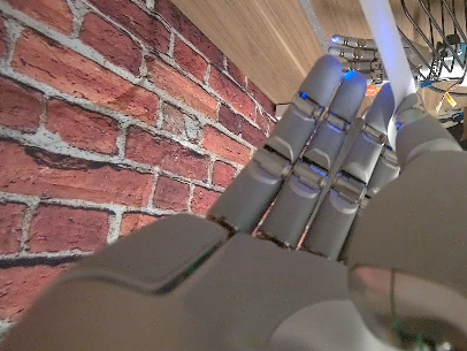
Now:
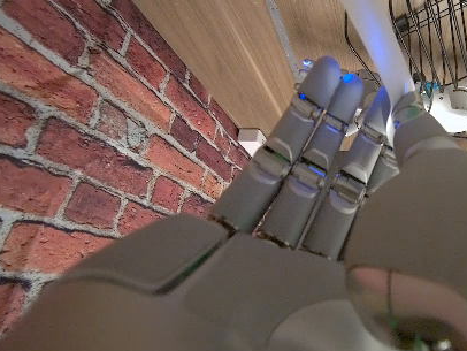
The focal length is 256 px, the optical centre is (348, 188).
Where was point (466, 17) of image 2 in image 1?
out of view
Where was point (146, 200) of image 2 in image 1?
[208, 183]
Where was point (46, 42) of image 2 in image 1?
[114, 59]
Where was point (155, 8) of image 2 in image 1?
[190, 3]
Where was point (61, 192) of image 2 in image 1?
[148, 186]
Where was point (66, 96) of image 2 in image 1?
[136, 104]
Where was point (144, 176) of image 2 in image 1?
[203, 163]
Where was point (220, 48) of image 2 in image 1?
[251, 32]
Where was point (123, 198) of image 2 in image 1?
[191, 184]
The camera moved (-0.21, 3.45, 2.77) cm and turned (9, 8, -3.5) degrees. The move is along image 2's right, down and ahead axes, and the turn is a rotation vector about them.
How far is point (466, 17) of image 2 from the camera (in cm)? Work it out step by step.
Match in image 1: out of view, so can't triangulate
Estimated depth ≈ 48.1 cm
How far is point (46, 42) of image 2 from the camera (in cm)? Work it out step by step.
Match in image 1: (114, 59)
Lens distortion: small, but non-square pixels can throw off triangulation
Estimated depth ≈ 35.8 cm
